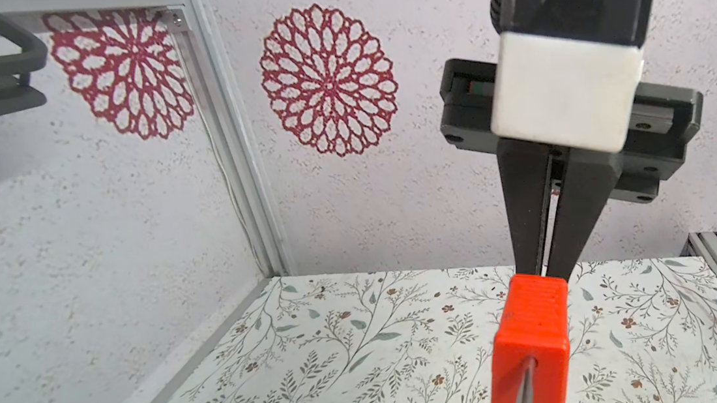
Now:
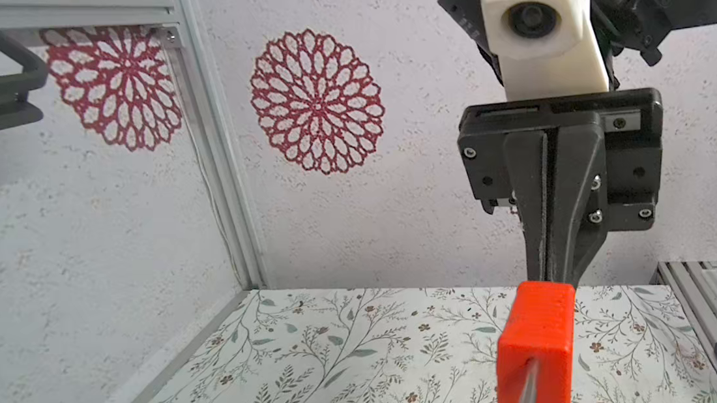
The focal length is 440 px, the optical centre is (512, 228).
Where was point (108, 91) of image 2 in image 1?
[117, 78]
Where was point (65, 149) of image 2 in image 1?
[77, 138]
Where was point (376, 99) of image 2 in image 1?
[388, 74]
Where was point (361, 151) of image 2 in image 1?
[375, 130]
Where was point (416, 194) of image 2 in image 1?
[434, 172]
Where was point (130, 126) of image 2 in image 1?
[141, 113]
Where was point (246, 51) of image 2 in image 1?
[254, 32]
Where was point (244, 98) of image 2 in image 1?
[254, 81]
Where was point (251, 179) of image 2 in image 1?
[267, 164]
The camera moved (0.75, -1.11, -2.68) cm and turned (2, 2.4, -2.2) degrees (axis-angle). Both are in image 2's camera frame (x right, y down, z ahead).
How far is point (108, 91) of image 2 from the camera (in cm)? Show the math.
Match in image 1: (117, 78)
Lens distortion: small, but non-square pixels can throw off triangulation
Estimated depth ≈ 54.6 cm
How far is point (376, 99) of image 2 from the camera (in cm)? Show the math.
Match in image 1: (388, 74)
Lens distortion: small, but non-square pixels can throw off triangulation
Estimated depth ≈ 68.1 cm
